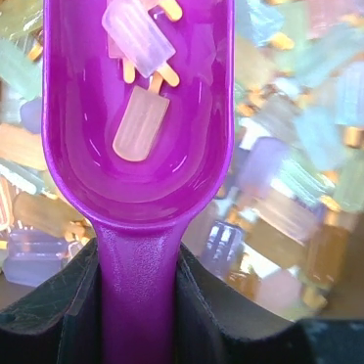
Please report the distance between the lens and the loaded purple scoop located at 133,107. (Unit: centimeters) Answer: 13.2 centimeters
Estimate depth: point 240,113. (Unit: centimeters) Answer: 17.2 centimeters
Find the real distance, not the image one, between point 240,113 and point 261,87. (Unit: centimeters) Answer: 1.4 centimeters
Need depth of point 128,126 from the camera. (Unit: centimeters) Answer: 13.1 centimeters
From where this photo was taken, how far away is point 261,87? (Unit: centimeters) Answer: 16.9 centimeters
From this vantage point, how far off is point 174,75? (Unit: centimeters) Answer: 13.1 centimeters
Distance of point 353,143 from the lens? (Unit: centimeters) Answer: 17.0 centimeters
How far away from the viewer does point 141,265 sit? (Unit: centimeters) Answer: 10.4 centimeters
